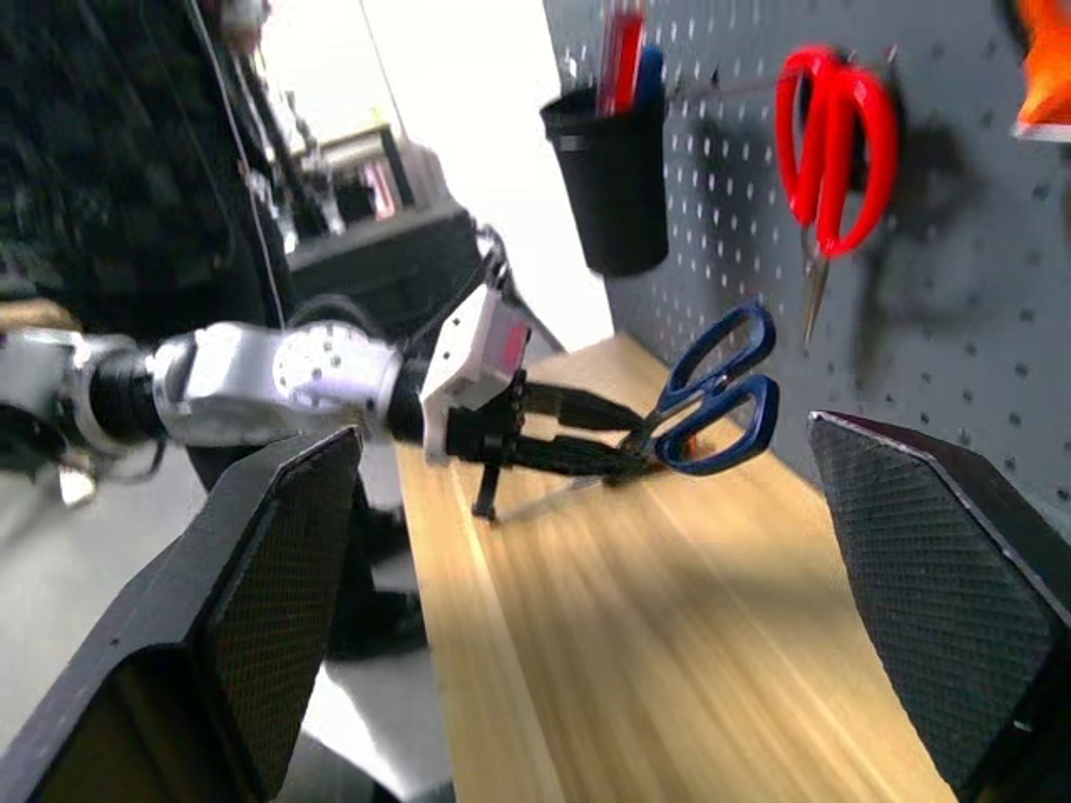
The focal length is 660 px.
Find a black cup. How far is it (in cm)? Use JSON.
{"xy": [608, 154], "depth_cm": 39.8}
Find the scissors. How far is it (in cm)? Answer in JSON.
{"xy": [845, 92], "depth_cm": 26.0}
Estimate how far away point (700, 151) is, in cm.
44.4
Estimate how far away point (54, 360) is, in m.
0.38
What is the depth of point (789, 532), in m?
0.43
